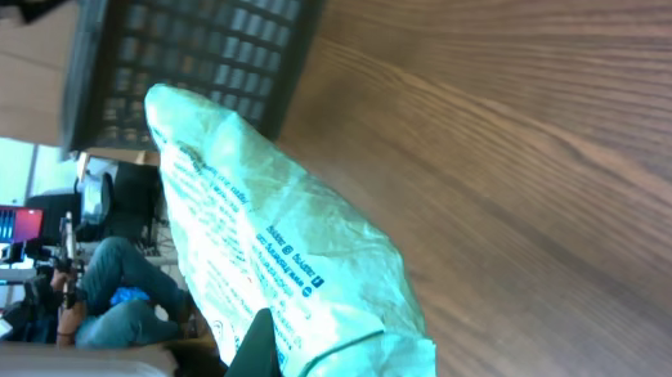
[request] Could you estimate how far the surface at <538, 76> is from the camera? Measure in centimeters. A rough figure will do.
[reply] ~33 centimeters.
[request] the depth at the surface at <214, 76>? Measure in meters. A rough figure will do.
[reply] ~0.53 meters.
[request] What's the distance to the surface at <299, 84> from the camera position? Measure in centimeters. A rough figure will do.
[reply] ~61 centimeters.
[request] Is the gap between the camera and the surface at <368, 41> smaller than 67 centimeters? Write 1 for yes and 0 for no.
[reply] 1
